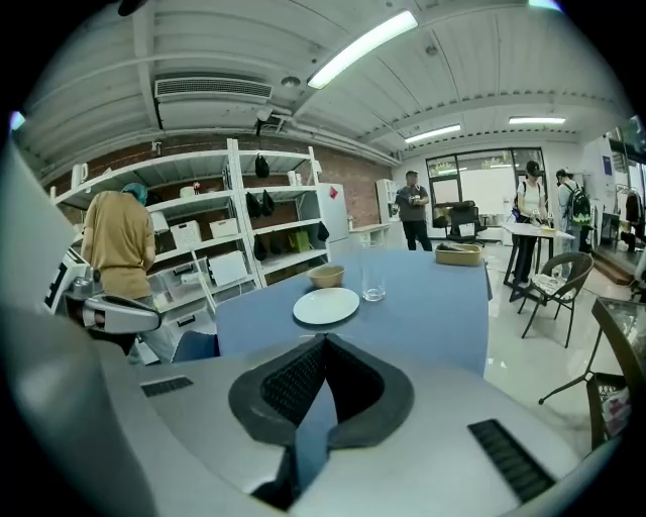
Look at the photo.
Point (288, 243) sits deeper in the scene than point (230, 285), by 1031 mm.
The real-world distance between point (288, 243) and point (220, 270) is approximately 1224 mm.
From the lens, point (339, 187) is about 2185 mm away.
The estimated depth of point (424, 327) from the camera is 237 mm.
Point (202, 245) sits 1151 mm from the camera.
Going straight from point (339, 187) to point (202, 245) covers 1937 mm.
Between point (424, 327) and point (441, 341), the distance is 44 mm.
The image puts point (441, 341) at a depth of 195 mm.
